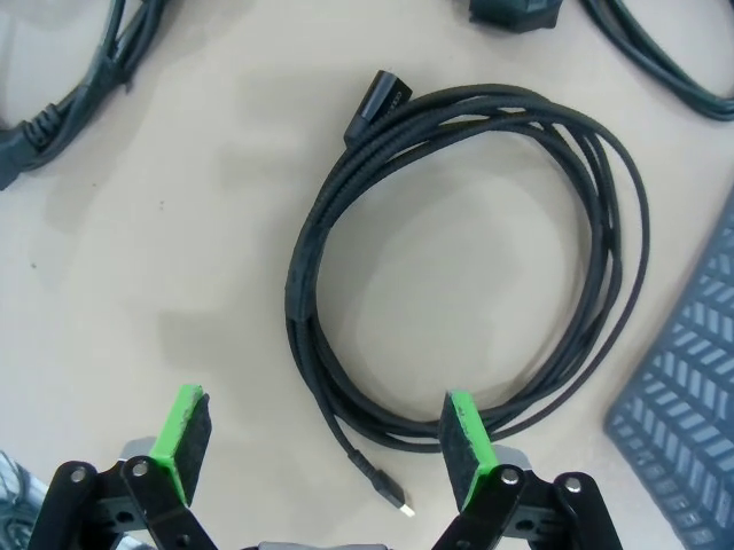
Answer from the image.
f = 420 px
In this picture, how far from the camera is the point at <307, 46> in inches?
6
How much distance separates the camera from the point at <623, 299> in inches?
8
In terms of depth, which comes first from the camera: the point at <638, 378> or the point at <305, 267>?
point at <305, 267>
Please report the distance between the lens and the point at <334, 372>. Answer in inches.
7
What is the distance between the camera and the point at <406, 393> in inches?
8
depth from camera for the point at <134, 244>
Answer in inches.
7
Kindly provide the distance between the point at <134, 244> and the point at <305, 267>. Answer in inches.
3
